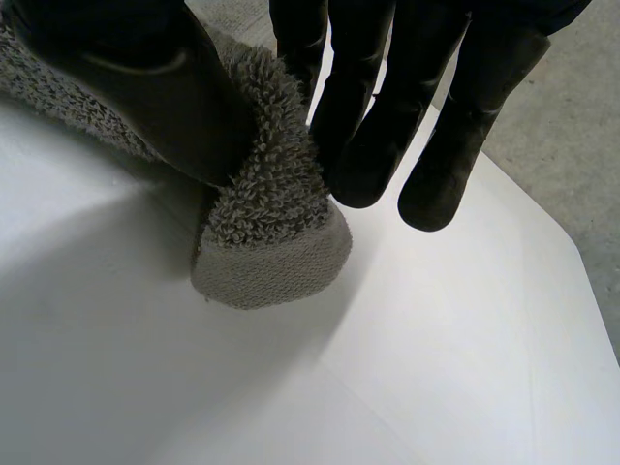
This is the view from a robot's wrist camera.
please estimate depth for the spot at pixel (45, 215)
Answer:
4.5 inches
For my depth test, please say which of the spot at pixel (531, 83) and the spot at pixel (30, 356) is the farther object.
Answer:
The spot at pixel (531, 83)
The spot at pixel (43, 158): less than 9 inches from camera? True or false?
Answer:
True
What's the extra depth of the spot at pixel (445, 262) beyond the spot at pixel (163, 311)?
Answer:
5.3 inches
For this image, determine the depth of the spot at pixel (80, 315).
Answer:
4.1 inches
Estimate the distance that separates the spot at pixel (80, 315) and the spot at pixel (45, 215).
Answer:
1.4 inches
Measure the straight-line distance from the spot at pixel (30, 356) to the spot at pixel (445, 262).
Answer:
9.0 inches
